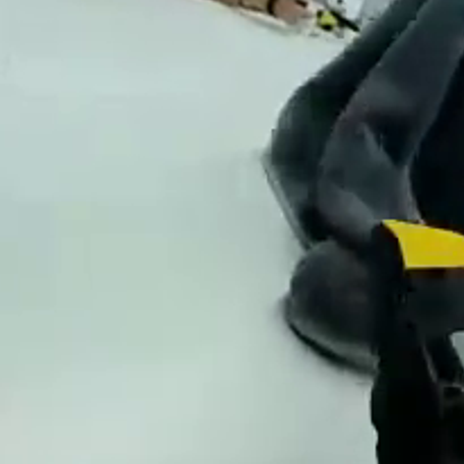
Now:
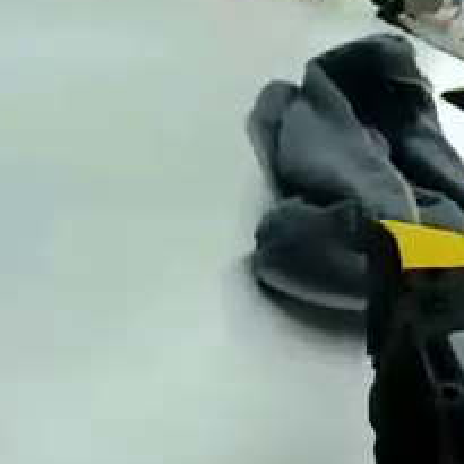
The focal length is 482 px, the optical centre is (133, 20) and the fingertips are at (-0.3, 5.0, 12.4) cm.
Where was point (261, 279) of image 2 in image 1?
[289, 323]
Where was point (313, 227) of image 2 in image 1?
[342, 273]
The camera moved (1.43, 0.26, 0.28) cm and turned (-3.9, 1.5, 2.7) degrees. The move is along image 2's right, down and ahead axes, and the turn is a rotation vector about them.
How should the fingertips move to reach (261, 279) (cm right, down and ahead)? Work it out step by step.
Same point in image 1: (289, 323)
Lens distortion: too large to triangulate
Depth ~ 20.8 cm
Right of the camera ~ 6.3 cm
Down from the camera ~ 12.8 cm
Offset = (right, down, depth) - fingertips = (6.3, 12.8, 20.8) - (-0.3, 5.0, 12.4) = (6.6, 7.8, 8.4) cm
Is that point where the fingertips would close? no
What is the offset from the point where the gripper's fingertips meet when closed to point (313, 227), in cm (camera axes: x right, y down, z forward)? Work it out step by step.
Same point in image 1: (342, 273)
Lens distortion: too large to triangulate
Depth ~ 20.2 cm
Right of the camera ~ 8.5 cm
Down from the camera ~ 9.8 cm
Offset = (right, down, depth) - fingertips = (8.5, 9.8, 20.2) - (-0.3, 5.0, 12.4) = (8.8, 4.8, 7.8) cm
Is that point where the fingertips would close? no
